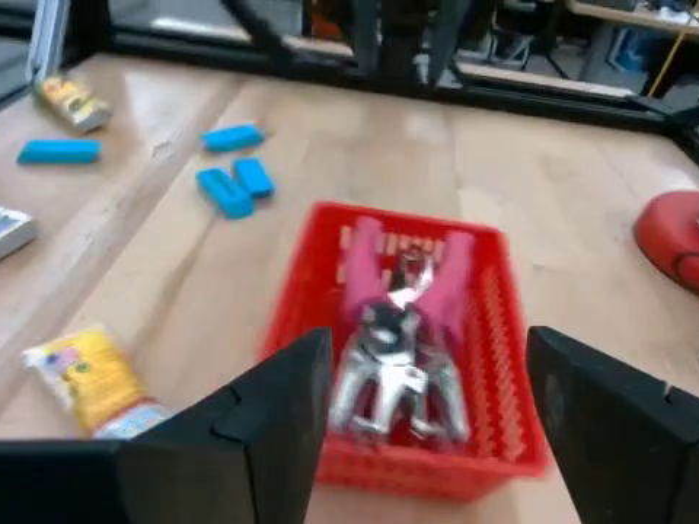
For the TCP to aim directly at the small blue rectangular block @ (230, 139), the required in-plane correction is 6 inches to the left and 1 inch up.
Distance from the fingertips to the red basket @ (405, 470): 3 inches.
To reach the yellow packet @ (79, 363), the hand has to go left.
Looking down the gripper's axis, the fingertips are behind the yellow packet @ (79, 363) by 3 inches.
The small blue rectangular block @ (230, 139) has a depth from the camera of 16 inches.
